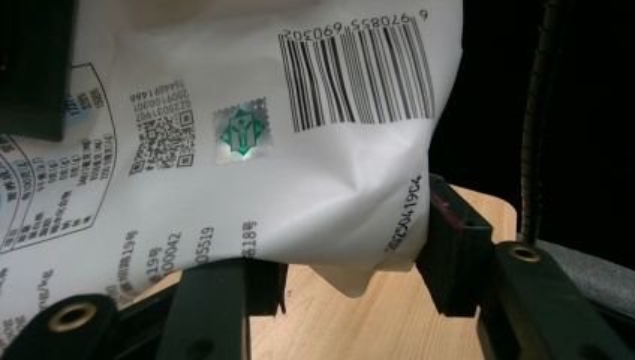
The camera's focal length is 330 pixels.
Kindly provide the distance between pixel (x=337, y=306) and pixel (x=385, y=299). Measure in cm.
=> ~3.7 cm
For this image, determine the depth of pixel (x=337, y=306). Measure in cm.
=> ~23.4 cm
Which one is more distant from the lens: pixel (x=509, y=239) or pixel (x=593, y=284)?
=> pixel (x=593, y=284)
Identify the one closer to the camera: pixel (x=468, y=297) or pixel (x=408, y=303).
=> pixel (x=468, y=297)
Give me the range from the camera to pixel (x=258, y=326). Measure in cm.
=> ~21.7 cm
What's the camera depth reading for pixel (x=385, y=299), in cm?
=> ~24.0 cm
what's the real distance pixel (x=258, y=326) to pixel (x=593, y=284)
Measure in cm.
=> ~120.3 cm
